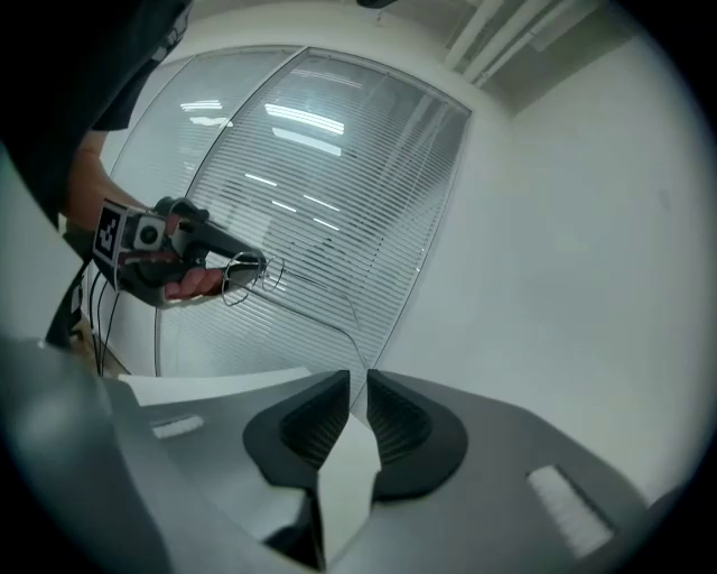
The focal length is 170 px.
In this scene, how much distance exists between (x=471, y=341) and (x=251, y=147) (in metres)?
1.121

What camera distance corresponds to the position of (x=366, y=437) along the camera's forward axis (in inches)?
18.22

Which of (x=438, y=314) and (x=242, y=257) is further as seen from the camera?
(x=438, y=314)

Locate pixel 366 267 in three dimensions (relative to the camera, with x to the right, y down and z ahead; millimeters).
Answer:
(28, -66, 635)

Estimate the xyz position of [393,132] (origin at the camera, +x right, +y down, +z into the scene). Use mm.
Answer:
(152, -672, 593)

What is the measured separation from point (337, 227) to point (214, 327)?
2.109 ft

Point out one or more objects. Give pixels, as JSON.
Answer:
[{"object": "glasses", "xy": [249, 272]}]

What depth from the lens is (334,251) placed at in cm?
61.3

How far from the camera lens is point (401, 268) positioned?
65.7 centimetres

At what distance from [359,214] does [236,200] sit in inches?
19.20

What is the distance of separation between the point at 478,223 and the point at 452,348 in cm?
48.7

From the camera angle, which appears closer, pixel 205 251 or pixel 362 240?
pixel 205 251

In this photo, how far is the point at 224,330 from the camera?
1.844ft

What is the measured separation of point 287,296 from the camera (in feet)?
1.964

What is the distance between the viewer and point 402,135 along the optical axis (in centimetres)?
59.9

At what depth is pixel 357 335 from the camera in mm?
649

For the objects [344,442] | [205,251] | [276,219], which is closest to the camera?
[205,251]

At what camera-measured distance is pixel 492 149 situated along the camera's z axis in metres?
0.580
